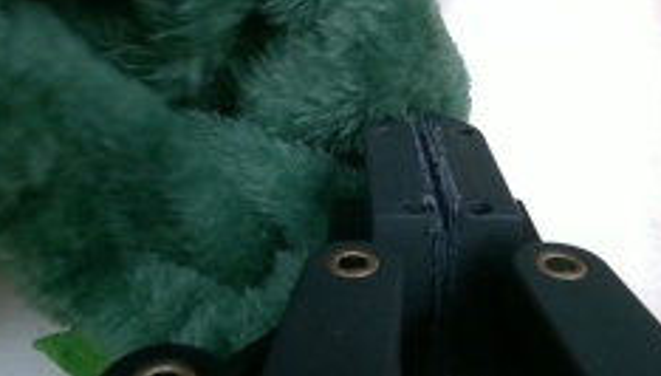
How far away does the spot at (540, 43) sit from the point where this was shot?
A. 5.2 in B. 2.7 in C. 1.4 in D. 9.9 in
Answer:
A.
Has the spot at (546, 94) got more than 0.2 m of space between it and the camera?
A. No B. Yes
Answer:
A.
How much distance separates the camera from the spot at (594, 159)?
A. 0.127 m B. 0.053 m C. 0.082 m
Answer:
A.
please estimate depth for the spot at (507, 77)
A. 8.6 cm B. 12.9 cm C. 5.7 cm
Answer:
B.
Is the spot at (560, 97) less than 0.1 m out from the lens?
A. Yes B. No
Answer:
B.
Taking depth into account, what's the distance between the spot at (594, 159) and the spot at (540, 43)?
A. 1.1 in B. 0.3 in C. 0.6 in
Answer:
A.
